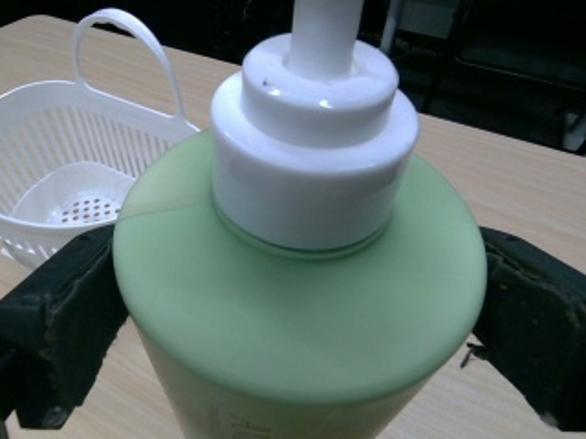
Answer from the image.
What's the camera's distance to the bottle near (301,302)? ~6.4 cm.
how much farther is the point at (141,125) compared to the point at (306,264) ~19.3 cm.
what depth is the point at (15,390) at ~5.9 cm.
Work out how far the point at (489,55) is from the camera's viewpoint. ~106.6 cm.
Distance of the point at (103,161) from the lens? ~30.8 cm.
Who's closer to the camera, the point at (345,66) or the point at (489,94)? The point at (345,66).
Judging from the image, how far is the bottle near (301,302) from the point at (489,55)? ~120.2 cm.
